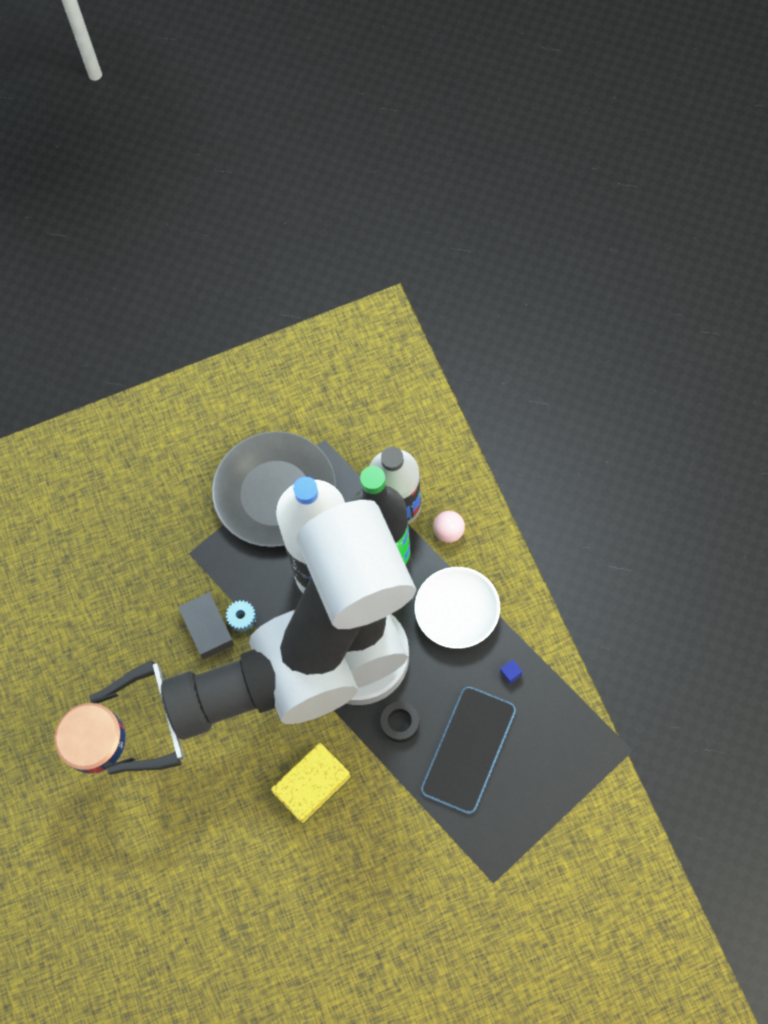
Prompt: the depth at the gear at (x=236, y=612)?
[1] 3.41 m
[2] 1.35 m
[3] 2.15 m
[4] 5.41 m
Response: 3

Prompt: If I'm looking through this camera, how far away is the block at (x=511, y=672)?
[1] 1.03 m
[2] 1.47 m
[3] 0.72 m
[4] 2.09 m
Response: 4

Prompt: So is the sponge at (x=311, y=783) further from the camera than 5 m, would you say?
[1] Yes
[2] No
Response: 2

Prompt: The phone at (x=468, y=750) — depth?
[1] 3.66 m
[2] 2.07 m
Response: 2

Prompt: what is distance of the spot at (x=203, y=731) to the camera
[1] 1.96 m
[2] 1.25 m
[3] 3.06 m
[4] 0.80 m
Response: 1

